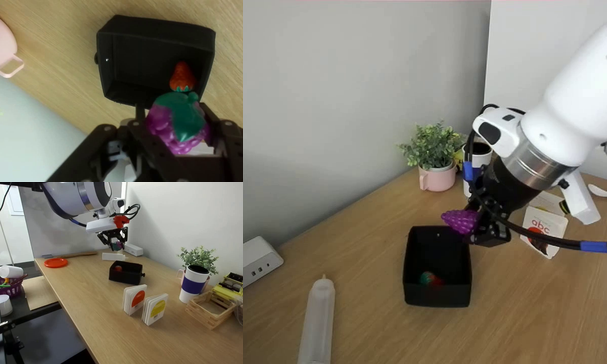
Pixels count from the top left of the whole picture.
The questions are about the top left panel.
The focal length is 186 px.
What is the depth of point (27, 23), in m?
0.382
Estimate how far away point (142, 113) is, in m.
0.142
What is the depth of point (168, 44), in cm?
31.5
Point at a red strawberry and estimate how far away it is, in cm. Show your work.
Pixel: (182, 76)
Edges: (172, 73), (195, 82)
Size in pixels = sqrt((195 - 172)**2 + (82 - 73)**2) = 25 px
Actual size ~ 4.2 cm
Distance from the camera = focal length * actual size / size in pixels = 186 * 4.2 / 25 = 31.2 cm
